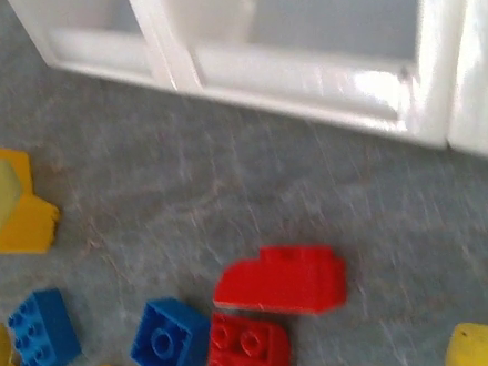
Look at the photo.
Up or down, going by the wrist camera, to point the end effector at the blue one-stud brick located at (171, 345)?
down
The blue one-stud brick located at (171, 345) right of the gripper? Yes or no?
no
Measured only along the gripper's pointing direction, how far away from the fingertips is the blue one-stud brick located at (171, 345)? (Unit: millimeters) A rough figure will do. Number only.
84
